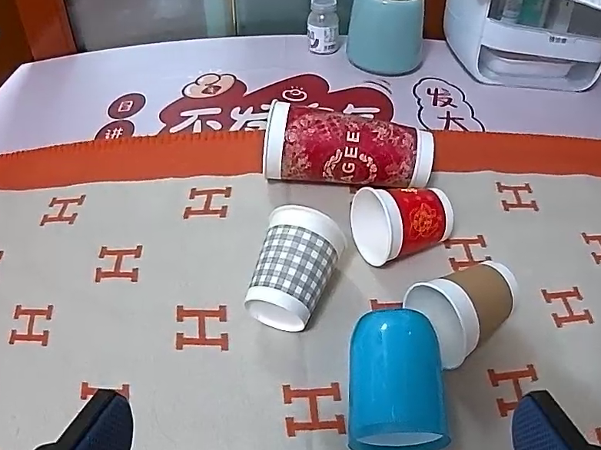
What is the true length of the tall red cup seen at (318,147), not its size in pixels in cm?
About 16.8 centimeters.
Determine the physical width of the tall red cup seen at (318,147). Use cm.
About 6.7 centimeters.
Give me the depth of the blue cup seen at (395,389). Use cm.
About 31.0 centimeters.
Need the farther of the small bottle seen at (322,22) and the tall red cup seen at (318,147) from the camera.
The small bottle.
